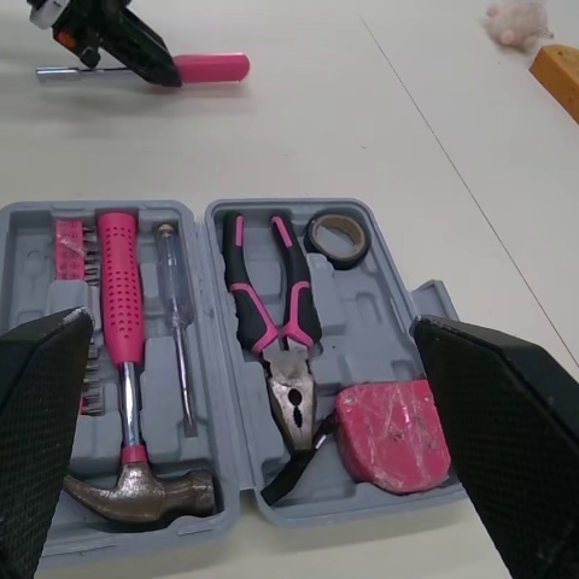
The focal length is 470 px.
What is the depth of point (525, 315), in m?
0.329
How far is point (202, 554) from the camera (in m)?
0.223
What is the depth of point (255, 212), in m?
0.316
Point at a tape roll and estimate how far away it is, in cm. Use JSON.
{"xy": [325, 222], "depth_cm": 32.4}
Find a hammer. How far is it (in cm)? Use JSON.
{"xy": [140, 497], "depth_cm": 21.1}
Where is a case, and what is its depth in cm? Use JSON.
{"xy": [366, 306], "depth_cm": 30.2}
